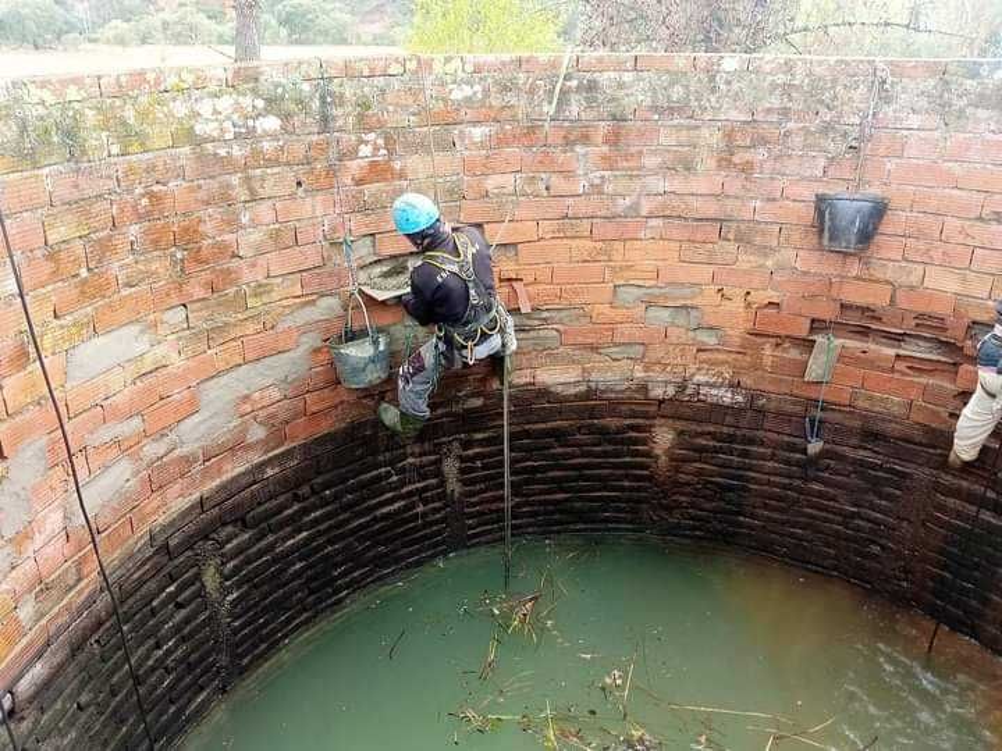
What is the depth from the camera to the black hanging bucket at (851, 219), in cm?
389.3
